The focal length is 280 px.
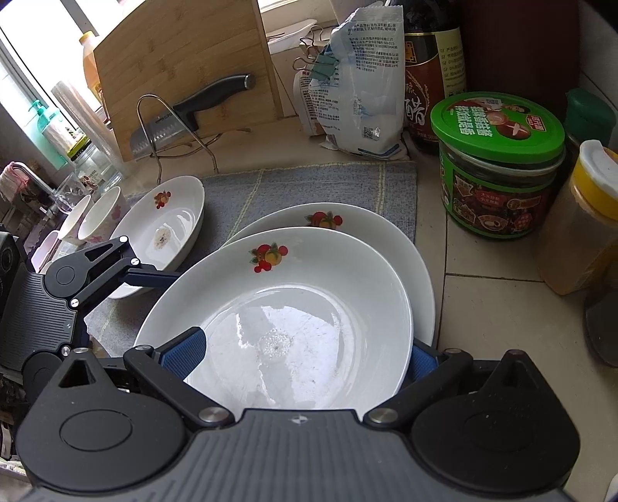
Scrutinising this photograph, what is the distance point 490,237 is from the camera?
18.6 centimetres

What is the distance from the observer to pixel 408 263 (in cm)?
15.6

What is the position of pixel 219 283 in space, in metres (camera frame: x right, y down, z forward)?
(-0.053, 0.013, 0.186)

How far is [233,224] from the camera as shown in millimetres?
297

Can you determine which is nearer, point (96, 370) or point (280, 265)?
point (96, 370)

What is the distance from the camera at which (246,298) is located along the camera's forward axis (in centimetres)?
18.1

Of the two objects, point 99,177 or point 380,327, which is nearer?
point 380,327

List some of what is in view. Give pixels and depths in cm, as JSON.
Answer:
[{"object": "top plate", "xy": [294, 309], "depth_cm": 16.4}, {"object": "cutting board", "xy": [182, 66], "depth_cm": 29.2}, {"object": "green-lidded jar", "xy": [498, 166], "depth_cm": 13.1}]

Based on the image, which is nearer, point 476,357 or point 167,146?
point 476,357

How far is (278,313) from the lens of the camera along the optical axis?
16.7cm

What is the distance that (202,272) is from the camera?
18.1 cm

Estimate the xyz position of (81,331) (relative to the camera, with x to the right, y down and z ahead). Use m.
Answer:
(-0.154, 0.048, 0.156)

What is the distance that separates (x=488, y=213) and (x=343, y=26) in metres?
0.19

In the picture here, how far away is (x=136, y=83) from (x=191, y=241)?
0.31 m

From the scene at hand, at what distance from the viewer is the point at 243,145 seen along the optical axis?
0.40 meters

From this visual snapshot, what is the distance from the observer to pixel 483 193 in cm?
15.5

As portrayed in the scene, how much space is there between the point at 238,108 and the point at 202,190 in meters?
0.11
